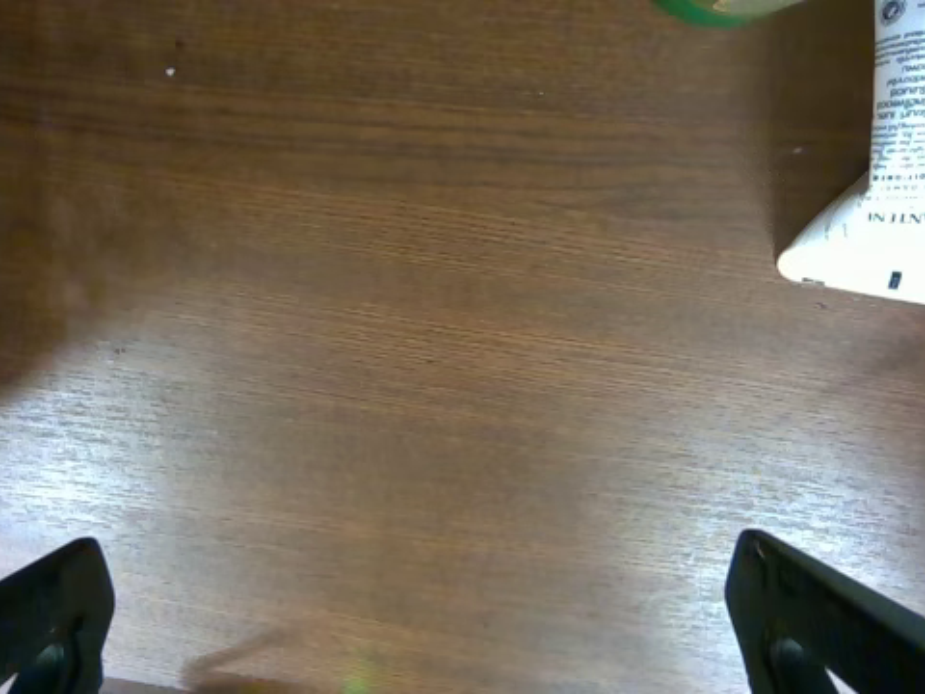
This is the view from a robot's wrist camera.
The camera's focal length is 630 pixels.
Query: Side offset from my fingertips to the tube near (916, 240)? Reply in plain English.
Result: The side-to-side move that centers the gripper on the tube near (916, 240) is 6.4 in to the right.
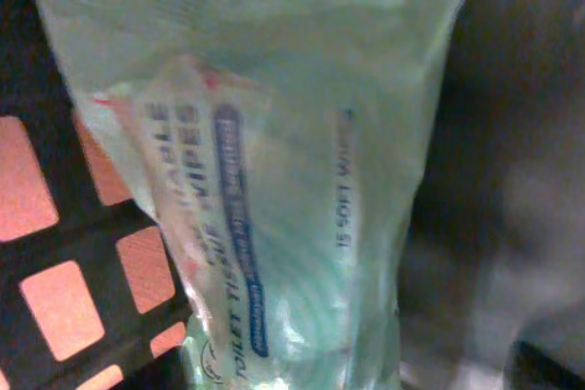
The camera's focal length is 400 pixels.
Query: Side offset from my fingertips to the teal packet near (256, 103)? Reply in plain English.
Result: The side-to-side move that centers the gripper on the teal packet near (256, 103) is 0.5 in to the left.
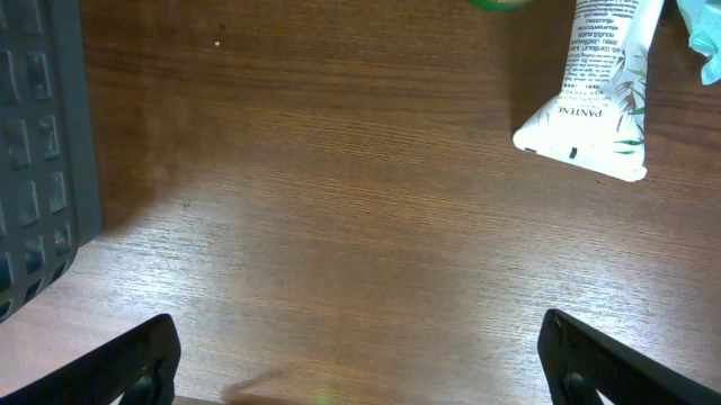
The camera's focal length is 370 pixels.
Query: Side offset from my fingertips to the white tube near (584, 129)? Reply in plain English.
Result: The side-to-side move that centers the gripper on the white tube near (584, 129) is 5.0 in to the right.
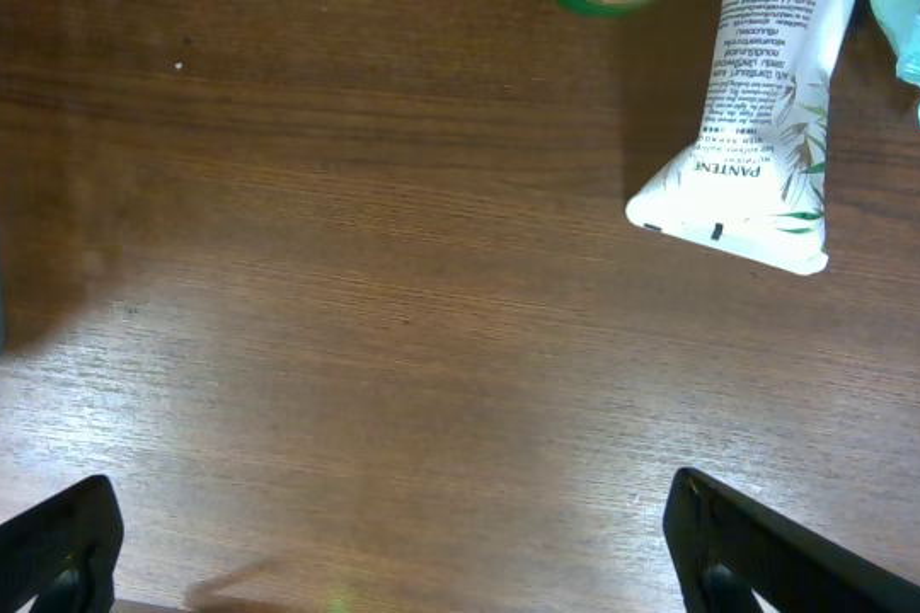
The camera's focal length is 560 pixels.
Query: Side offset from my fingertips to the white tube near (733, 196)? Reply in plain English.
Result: The side-to-side move that centers the gripper on the white tube near (733, 196) is 4.9 in to the right.
